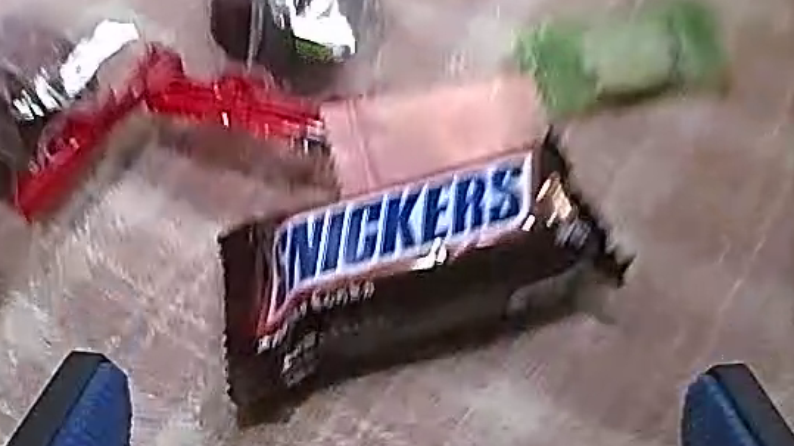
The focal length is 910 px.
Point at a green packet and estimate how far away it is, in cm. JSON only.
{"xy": [659, 46], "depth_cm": 20.1}
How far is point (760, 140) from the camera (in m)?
0.187
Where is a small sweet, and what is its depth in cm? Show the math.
Pixel: (495, 245)
Endpoints: (226, 330), (588, 206)
Size in pixels = sqrt((588 - 226)**2 + (330 - 206)**2) = 383 px
True size ~ 7.3 cm
Depth = focal length * true size / size in pixels = 910 * 7.3 / 383 = 17.3 cm
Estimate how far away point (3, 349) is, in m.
0.178
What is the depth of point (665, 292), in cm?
17.0
